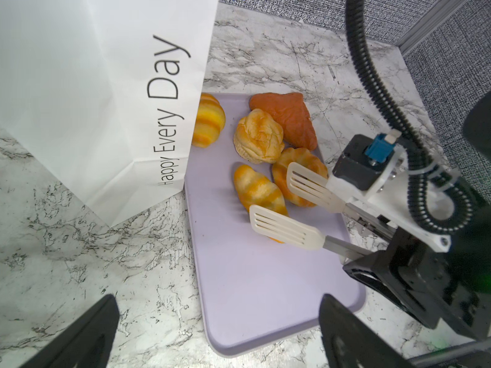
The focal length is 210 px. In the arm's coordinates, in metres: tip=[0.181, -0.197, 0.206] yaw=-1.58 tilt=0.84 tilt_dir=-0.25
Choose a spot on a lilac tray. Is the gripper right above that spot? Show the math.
Lilac tray: pixel (264, 281)
Spot straight below the gripper: (175, 281)
Offset right in the picture ≈ 0.128 m
Offset up in the picture ≈ -0.003 m
Picture right, in the arm's axes = (cos(yaw), sin(yaw)) = (cos(-1.58), sin(-1.58)) = (-0.009, -1.000)
Picture up, in the arm's axes = (-sin(yaw), cos(yaw)) = (1.000, -0.009)
Move = offset right * picture right + offset up * picture up = 0.128 * (-0.009, -1.000) + (-0.003) * (1.000, -0.009) = (-0.004, -0.128) m
Goal = tip + move = (0.181, -0.197) + (-0.004, -0.128) = (0.177, -0.325) m
Distance to move = sqrt((-0.004)^2 + (-0.128)^2) = 0.128 m
Lined up (within 0.02 m)? 0.128 >= 0.02, so no
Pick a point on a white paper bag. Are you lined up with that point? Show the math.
White paper bag: pixel (83, 74)
Spot straight below the gripper: (175, 281)
Offset right in the picture ≈ -0.067 m
Offset up in the picture ≈ 0.096 m
Picture right, in the arm's axes = (cos(yaw), sin(yaw)) = (cos(-1.58), sin(-1.58)) = (-0.009, -1.000)
Picture up, in the arm's axes = (-sin(yaw), cos(yaw)) = (1.000, -0.009)
Move = offset right * picture right + offset up * picture up = -0.067 * (-0.009, -1.000) + 0.096 * (1.000, -0.009) = (0.097, 0.066) m
Goal = tip + move = (0.181, -0.197) + (0.097, 0.066) = (0.278, -0.131) m
Distance to move = sqrt(0.097^2 + 0.066^2) = 0.117 m
Lined up (within 0.02 m)? 0.117 >= 0.02, so no
